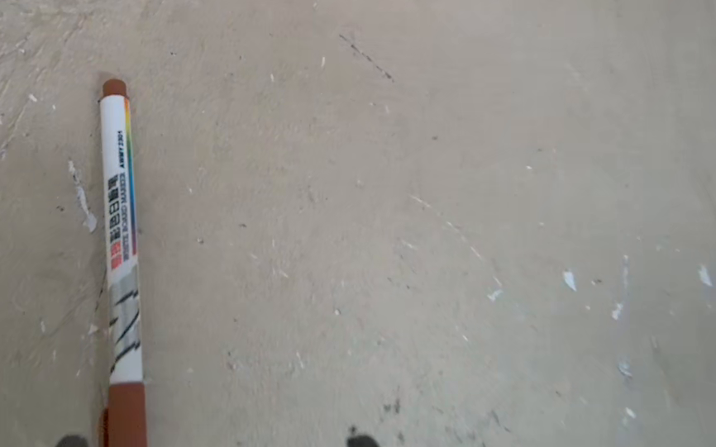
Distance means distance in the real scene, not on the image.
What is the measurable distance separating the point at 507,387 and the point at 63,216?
0.555 ft

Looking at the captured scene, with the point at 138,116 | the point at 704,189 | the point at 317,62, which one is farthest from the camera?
the point at 704,189

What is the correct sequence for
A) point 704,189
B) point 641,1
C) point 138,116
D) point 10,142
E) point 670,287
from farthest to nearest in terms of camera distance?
point 641,1 > point 704,189 > point 670,287 > point 138,116 > point 10,142

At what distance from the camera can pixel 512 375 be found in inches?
9.12

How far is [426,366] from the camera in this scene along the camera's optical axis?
217 mm

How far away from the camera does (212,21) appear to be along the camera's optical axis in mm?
225

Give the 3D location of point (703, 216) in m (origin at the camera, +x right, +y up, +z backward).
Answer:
(0.152, 0.006, -0.307)

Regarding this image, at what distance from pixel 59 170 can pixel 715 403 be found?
0.874 feet

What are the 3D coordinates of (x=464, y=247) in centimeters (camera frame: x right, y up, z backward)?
(3.9, -0.7, -24.2)

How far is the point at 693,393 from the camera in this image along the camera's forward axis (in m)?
0.266

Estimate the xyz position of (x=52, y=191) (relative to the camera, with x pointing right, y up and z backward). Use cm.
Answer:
(-10.5, 1.0, -17.3)

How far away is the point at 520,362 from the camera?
0.235 metres

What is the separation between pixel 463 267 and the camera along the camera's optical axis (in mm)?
239

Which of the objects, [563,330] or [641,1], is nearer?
[563,330]

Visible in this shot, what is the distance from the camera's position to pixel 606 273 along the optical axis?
26.9 centimetres

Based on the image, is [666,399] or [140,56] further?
[666,399]

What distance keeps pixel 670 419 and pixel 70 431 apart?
8.70 inches

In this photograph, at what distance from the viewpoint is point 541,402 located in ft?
0.766

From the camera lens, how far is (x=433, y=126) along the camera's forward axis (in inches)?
10.13

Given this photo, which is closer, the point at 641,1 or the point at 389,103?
the point at 389,103

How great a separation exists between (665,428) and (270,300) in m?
0.157

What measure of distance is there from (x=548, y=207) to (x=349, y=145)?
0.092m
